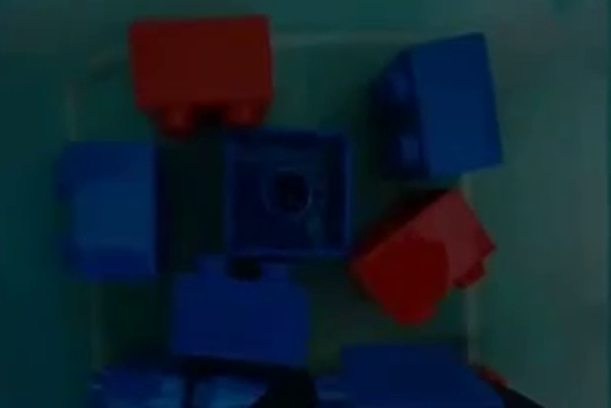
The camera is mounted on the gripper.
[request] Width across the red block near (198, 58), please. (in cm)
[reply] 2.0 cm.
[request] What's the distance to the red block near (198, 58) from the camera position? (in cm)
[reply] 14.7 cm.
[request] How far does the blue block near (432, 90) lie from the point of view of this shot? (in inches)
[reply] 6.1 in.
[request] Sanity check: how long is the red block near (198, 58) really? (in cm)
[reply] 3.2 cm.
